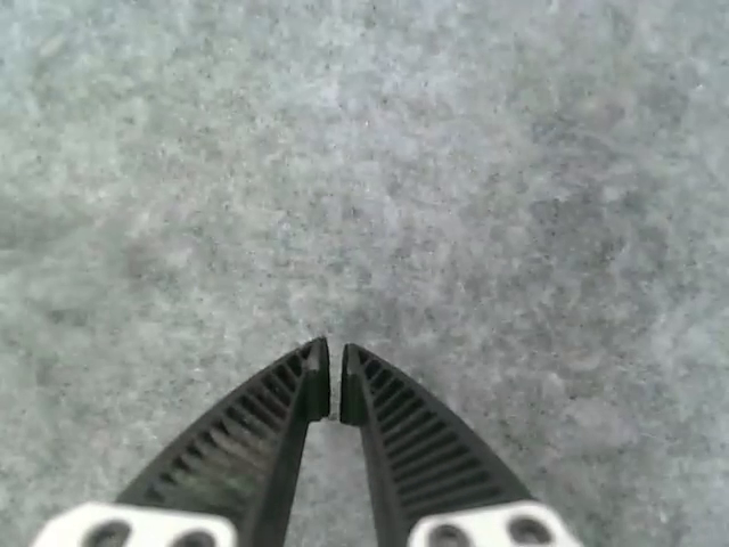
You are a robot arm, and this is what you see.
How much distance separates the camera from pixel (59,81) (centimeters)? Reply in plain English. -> In this image, the depth of pixel (59,81) is roughly 14.2 centimeters.
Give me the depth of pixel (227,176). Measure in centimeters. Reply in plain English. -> Measured from the camera, pixel (227,176) is 14.1 centimeters away.
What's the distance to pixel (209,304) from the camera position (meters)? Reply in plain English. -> Pixel (209,304) lies at roughly 0.137 meters from the camera.
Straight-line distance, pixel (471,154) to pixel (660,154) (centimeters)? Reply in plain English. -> Straight-line distance, pixel (471,154) to pixel (660,154): 5.3 centimeters.
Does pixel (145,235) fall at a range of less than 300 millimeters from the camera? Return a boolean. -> true
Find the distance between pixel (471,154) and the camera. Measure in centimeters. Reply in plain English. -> Along the camera's viewing axis, pixel (471,154) is 14.4 centimeters out.
